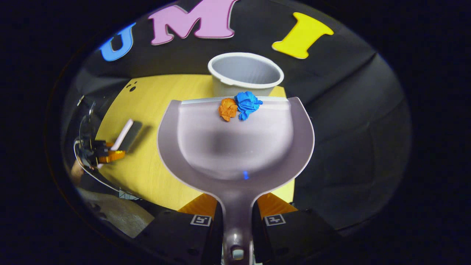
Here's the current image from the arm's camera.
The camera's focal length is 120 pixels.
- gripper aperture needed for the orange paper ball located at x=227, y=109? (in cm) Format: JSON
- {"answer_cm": 3.0}
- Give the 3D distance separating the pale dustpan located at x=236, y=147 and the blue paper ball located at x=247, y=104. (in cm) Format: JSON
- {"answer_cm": 7.5}
